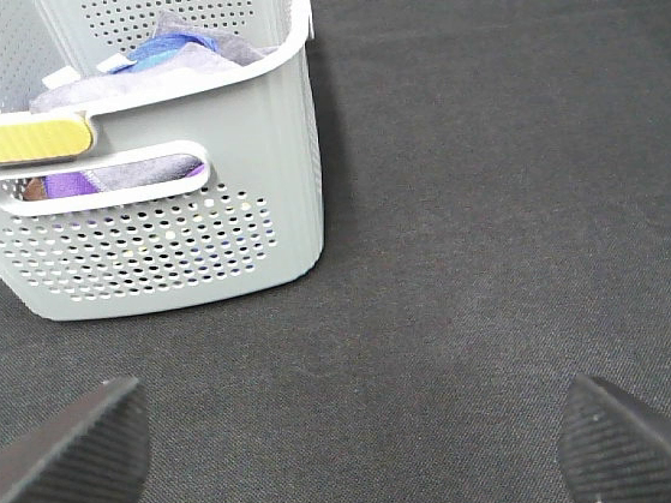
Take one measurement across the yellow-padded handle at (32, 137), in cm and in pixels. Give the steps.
Real span ≈ 2.3 cm
Edges: (32, 116), (34, 161)
Span in pixels = sqrt((34 - 32)^2 + (161 - 116)^2) = 45 px
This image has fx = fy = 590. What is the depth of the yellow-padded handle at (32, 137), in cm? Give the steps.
Distance from the camera = focal length * real span / span in pixels = 590 * 2.3 / 45 = 30.2 cm
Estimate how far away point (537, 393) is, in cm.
37.0
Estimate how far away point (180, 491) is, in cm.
35.0
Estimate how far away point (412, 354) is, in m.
0.393
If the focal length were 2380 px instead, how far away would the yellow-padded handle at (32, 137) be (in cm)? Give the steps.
Distance from the camera = focal length * real span / span in pixels = 2380 * 2.3 / 45 = 121.6 cm
